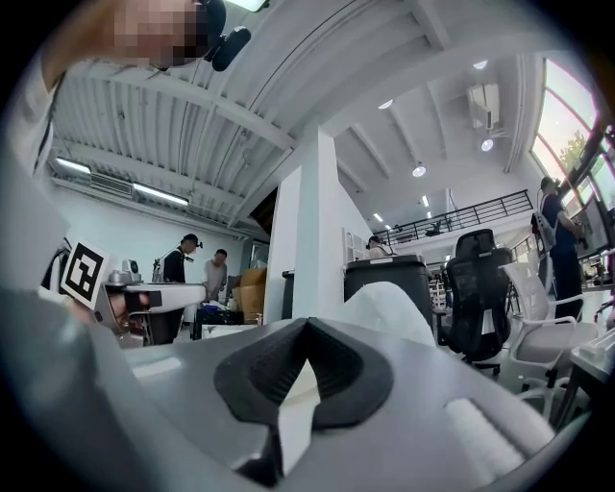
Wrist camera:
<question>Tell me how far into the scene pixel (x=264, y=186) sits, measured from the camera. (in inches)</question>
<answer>87.4 inches</answer>
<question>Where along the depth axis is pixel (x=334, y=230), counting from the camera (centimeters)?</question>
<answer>96.7 centimeters</answer>
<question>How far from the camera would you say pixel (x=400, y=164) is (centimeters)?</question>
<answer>576.8 centimeters</answer>
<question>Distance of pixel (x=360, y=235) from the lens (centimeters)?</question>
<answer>318.9 centimeters</answer>
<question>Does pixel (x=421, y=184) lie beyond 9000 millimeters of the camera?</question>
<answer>no</answer>
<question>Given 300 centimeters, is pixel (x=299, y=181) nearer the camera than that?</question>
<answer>yes</answer>
